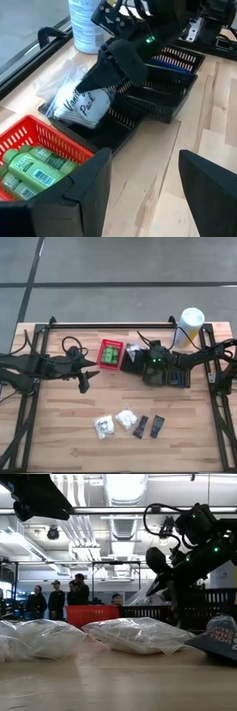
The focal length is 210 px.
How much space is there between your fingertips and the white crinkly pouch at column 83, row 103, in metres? around 0.270 metres
